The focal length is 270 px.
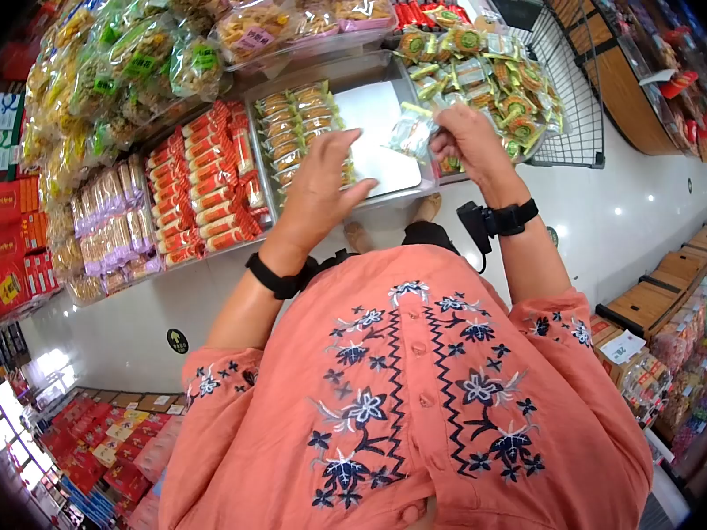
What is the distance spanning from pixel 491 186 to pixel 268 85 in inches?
17.21

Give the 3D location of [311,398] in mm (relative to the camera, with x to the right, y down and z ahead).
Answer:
(-30, 93, 172)

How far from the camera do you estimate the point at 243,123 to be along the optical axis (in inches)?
16.52

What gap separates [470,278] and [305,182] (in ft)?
0.743

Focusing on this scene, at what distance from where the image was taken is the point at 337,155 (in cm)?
29.3

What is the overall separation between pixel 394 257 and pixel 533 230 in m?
0.185

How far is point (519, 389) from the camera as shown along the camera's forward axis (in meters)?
0.146

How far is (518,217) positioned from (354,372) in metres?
0.257

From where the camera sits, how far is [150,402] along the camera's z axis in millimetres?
1416

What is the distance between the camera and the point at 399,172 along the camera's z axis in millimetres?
504

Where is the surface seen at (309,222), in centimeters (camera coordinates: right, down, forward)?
(-5.1, -4.9, 31.3)

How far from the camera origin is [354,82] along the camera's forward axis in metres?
0.493

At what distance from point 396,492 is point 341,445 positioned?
55 mm

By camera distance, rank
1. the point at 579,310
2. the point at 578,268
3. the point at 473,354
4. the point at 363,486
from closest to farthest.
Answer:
the point at 363,486 < the point at 473,354 < the point at 579,310 < the point at 578,268

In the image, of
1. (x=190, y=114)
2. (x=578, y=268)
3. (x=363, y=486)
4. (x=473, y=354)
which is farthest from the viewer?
(x=578, y=268)

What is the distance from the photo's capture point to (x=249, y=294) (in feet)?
1.073

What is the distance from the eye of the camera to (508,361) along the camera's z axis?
169mm

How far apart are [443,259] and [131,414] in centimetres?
231.7

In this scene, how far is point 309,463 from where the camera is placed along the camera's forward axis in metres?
0.134

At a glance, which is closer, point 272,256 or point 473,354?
point 473,354

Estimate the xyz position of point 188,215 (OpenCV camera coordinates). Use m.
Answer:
(-0.324, -0.097, 0.458)

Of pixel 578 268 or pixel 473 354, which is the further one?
pixel 578 268
